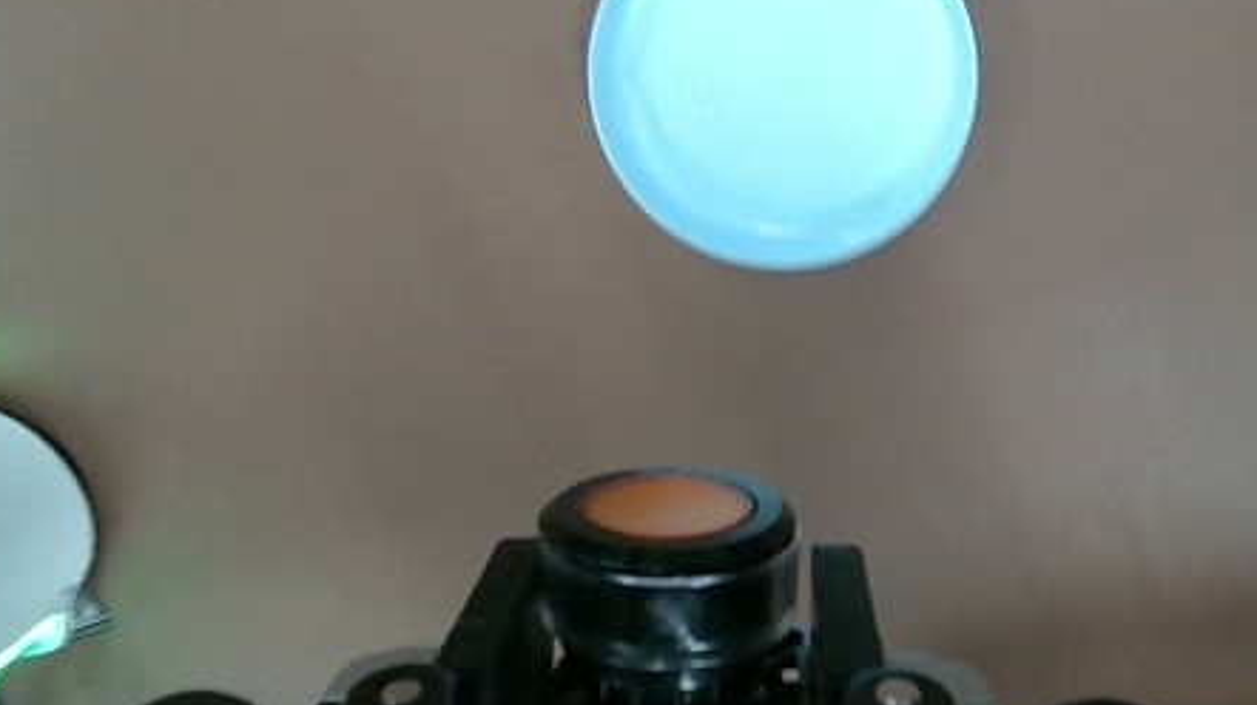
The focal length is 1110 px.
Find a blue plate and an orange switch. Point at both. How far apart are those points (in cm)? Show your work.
Blue plate: at (786, 75), depth ≈ 54.1 cm
Orange switch: at (666, 569), depth ≈ 14.0 cm
Gap across the image ≈ 12.1 cm
Depth gap = 54.1 - 14.0 = 40.1 cm
Straight-line distance = √(gap across the image² + depth gap²) = √(12.1² + 40.1²) = 41.9 cm
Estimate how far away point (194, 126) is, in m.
0.572
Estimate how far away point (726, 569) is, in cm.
14.2
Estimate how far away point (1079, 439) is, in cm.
58.7
